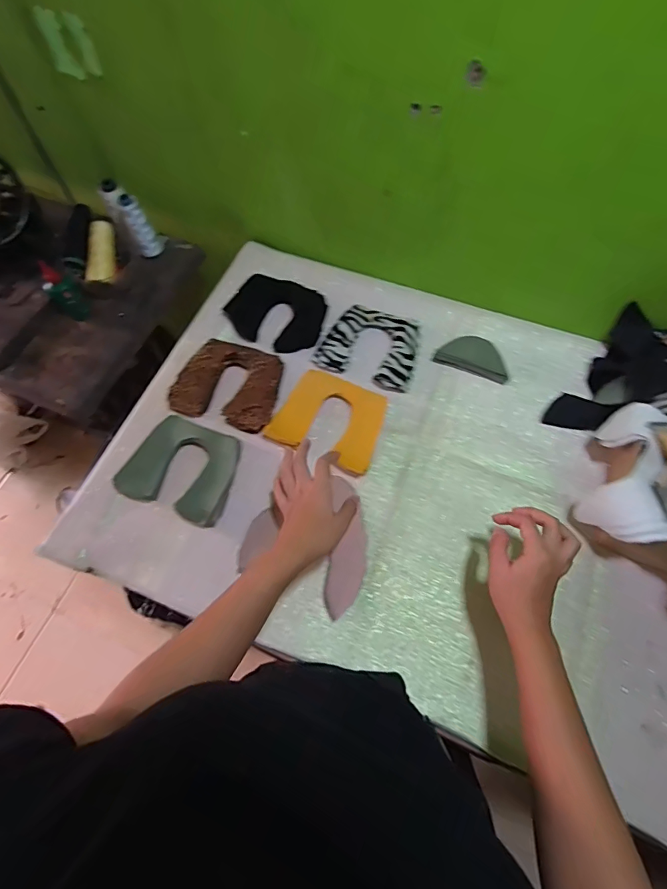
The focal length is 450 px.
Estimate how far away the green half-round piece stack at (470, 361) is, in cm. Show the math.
Opposite edges: (433, 354), (509, 379)
Real size ~ 12.3 cm
Apparent size = sqrt((509 - 433)**2 + (379 - 354)**2) = 80 px
Distance = focal length * real size / apparent size = 450 * 12.3 / 80 = 69.2 cm
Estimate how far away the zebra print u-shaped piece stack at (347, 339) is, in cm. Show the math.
Opposite edges: (315, 347), (412, 379)
Real size ~ 16.1 cm
Apparent size = sqrt((412 - 315)**2 + (379 - 347)**2) = 102 px
Distance = focal length * real size / apparent size = 450 * 16.1 / 102 = 71.0 cm
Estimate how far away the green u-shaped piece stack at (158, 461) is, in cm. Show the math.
Opposite edges: (118, 471), (222, 512)
Real size ~ 15.6 cm
Apparent size = sqrt((222 - 118)**2 + (512 - 471)**2) = 112 px
Distance = focal length * real size / apparent size = 450 * 15.6 / 112 = 62.7 cm
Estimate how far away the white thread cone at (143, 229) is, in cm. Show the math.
Opposite edges: (119, 196), (158, 256)
Real size ~ 12.7 cm
Apparent size = sqrt((158 - 119)**2 + (256 - 196)**2) = 72 px
Distance = focal length * real size / apparent size = 450 * 12.7 / 72 = 79.4 cm
